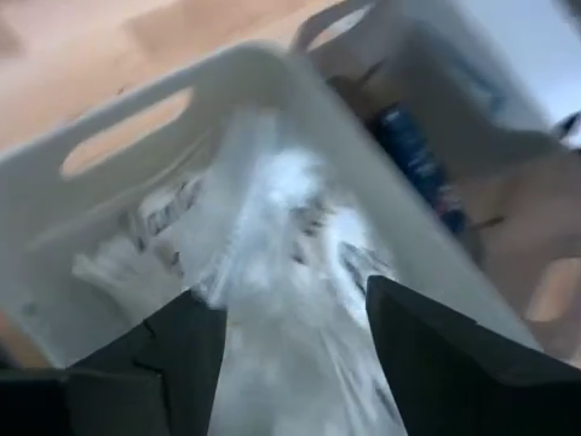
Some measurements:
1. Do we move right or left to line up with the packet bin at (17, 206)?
Left, I think.
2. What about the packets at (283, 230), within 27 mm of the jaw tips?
No
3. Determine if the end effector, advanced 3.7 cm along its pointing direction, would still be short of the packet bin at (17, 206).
No
